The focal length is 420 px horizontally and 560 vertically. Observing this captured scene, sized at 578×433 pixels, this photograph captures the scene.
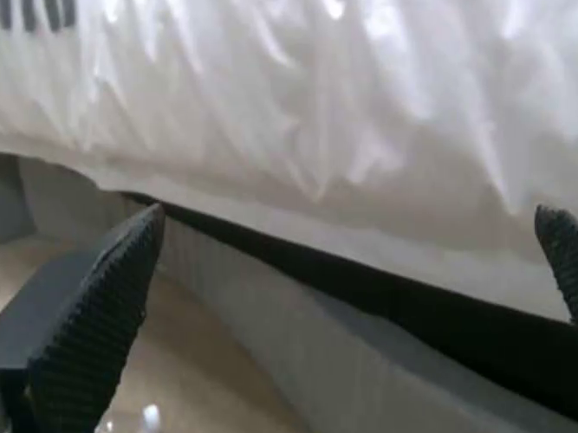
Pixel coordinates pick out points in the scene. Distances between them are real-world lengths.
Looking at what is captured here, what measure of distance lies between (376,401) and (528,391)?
0.158 m

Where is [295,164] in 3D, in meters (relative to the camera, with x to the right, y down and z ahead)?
(0.008, -0.039, 0.424)

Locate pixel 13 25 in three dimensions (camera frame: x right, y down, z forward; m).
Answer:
(-0.405, -0.211, 0.642)

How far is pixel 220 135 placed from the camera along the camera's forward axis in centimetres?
47.1

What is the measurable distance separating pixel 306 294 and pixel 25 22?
49.7 centimetres

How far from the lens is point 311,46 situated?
38.0cm

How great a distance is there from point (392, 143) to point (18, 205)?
0.957 m

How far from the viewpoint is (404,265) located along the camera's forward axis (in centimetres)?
38.5

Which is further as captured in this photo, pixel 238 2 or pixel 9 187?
pixel 9 187

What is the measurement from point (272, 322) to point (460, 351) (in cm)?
27.5

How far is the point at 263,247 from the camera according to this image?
59.9cm

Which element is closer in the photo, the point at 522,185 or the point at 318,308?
the point at 522,185

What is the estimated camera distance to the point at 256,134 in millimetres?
444

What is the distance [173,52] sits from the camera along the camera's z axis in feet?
1.581

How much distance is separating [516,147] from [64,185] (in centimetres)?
91.1

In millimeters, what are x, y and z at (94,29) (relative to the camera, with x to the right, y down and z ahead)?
(-240, -174, 538)

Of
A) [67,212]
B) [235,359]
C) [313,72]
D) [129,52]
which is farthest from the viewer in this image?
[67,212]

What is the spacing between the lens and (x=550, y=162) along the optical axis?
0.888 ft

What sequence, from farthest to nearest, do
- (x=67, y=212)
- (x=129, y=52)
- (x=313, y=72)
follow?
1. (x=67, y=212)
2. (x=129, y=52)
3. (x=313, y=72)

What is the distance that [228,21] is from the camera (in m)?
0.440

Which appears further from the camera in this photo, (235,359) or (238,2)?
(235,359)

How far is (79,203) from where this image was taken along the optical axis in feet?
3.067

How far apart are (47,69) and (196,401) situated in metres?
0.422
